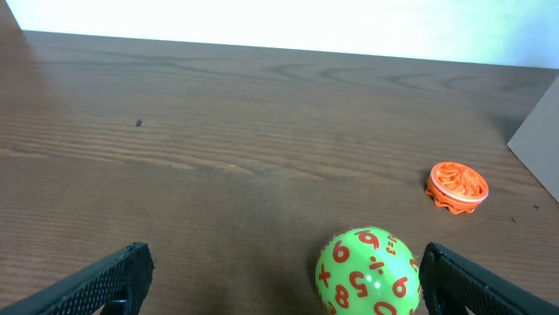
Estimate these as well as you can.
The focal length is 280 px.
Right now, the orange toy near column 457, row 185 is 23.8 centimetres from the gripper tips.
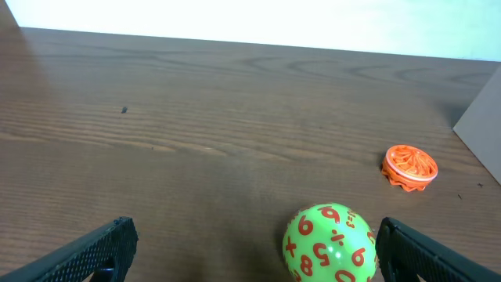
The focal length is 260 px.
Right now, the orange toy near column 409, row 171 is 23.4 centimetres from the gripper tips.
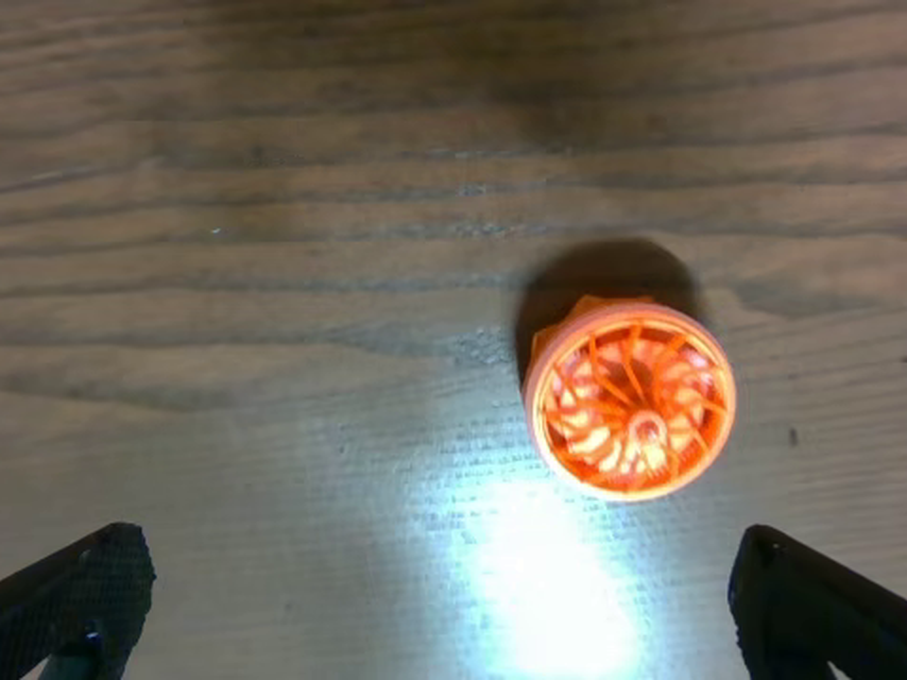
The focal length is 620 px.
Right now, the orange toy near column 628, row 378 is 7.7 centimetres from the gripper tips.
